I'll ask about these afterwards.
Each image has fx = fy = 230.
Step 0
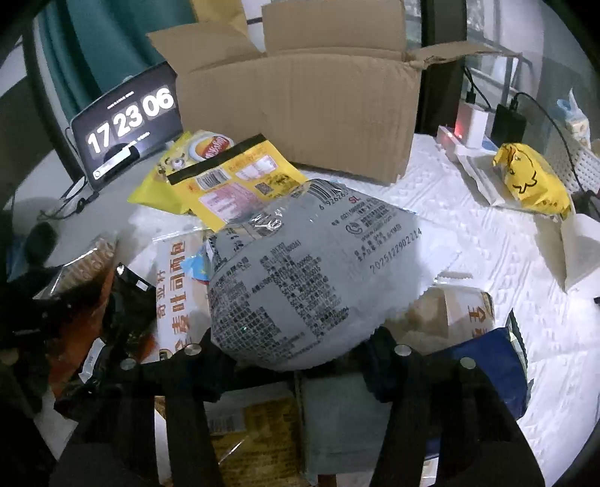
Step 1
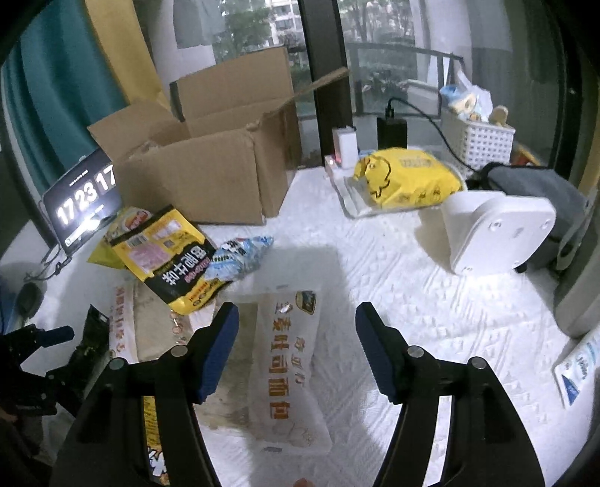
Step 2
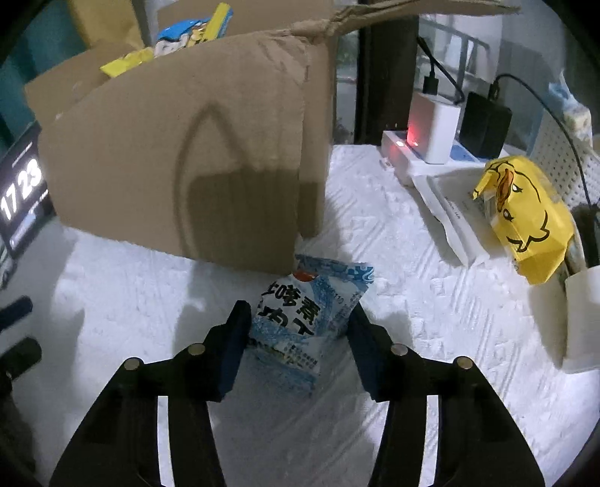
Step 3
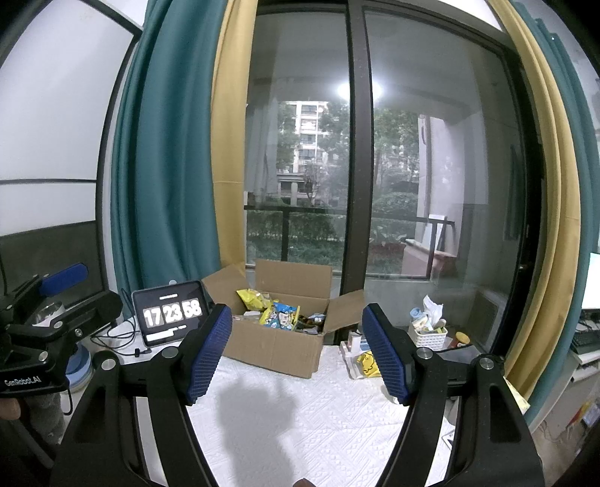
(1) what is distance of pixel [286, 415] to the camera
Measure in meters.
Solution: around 0.390 metres
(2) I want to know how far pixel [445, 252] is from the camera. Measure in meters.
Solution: around 0.709 metres
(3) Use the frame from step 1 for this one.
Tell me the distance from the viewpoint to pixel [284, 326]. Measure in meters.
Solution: around 0.149 metres
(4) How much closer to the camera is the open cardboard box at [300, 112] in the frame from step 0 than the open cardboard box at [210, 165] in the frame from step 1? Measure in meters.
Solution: 0.076 metres
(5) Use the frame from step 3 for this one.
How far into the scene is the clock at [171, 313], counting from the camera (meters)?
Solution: around 0.616 metres
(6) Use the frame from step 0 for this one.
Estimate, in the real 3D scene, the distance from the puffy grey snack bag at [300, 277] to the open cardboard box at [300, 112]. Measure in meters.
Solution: around 0.150 metres
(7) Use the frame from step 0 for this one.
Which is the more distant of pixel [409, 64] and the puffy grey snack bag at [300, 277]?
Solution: pixel [409, 64]
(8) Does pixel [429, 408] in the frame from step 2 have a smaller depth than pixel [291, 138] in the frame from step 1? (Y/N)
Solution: Y
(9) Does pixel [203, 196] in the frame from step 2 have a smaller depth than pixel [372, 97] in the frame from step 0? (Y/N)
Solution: Y
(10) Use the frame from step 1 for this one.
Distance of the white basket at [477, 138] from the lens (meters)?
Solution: around 0.210 metres
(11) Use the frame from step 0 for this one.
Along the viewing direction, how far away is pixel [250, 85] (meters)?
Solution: around 0.163 metres
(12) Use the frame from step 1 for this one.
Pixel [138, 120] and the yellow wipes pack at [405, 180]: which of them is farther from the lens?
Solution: pixel [138, 120]
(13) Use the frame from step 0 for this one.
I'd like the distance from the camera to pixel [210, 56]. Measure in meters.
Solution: around 0.226 metres
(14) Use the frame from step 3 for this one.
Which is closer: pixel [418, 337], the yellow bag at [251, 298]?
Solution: pixel [418, 337]
